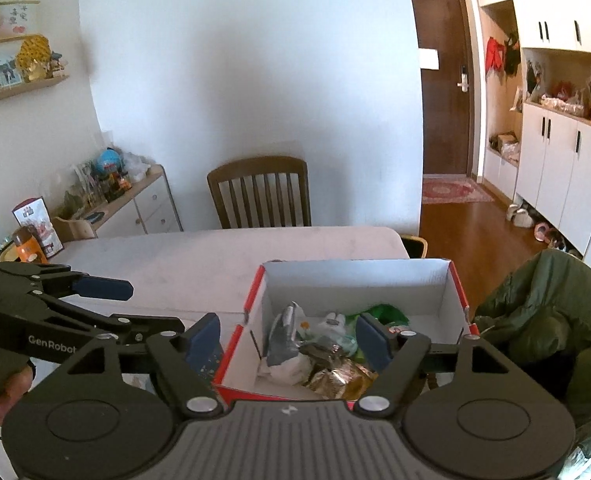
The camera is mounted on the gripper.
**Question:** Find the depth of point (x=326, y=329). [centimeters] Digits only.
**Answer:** 40.7

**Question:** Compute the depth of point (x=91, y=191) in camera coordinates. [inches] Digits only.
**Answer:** 45.0

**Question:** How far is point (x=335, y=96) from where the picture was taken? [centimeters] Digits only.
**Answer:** 116.8

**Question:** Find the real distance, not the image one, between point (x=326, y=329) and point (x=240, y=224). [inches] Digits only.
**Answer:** 42.0

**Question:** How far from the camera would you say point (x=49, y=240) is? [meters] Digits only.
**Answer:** 0.787

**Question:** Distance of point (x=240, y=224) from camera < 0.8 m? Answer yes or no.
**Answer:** No.

